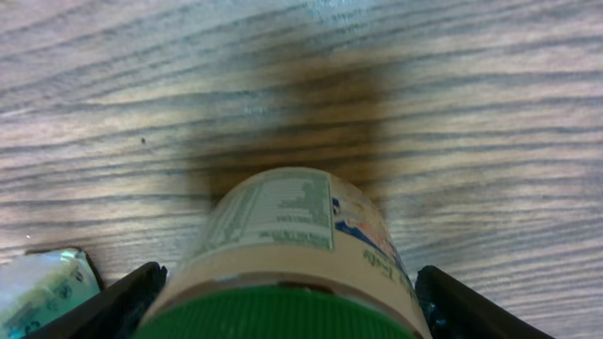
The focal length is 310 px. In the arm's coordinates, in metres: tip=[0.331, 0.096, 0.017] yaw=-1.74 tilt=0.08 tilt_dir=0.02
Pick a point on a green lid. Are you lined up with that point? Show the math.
Green lid: at (258, 312)
Going straight down, the gripper lands at: (299, 236)
Error right in the picture ≈ -0.006 m
Error up in the picture ≈ 0.024 m (measured parallel to the ground, though from here the point appears below the landing spot)
Picture right, in the arm's axes = (cos(yaw), sin(yaw)) = (cos(-1.74), sin(-1.74)) = (-0.168, -0.986)
Picture up, in the arm's axes = (-sin(yaw), cos(yaw)) = (0.986, -0.168)
Move = error right · picture right + error up · picture up = -0.006 · (-0.168, -0.986) + 0.024 · (0.986, -0.168) = (0.025, 0.002) m
New position = tip + move = (0.331, 0.096) + (0.025, 0.002) = (0.356, 0.098) m
Length of the move = √(0.025² + 0.002²) = 0.025 m
Lined up (within 0.02 m)? 0.025 ≥ 0.02, so no
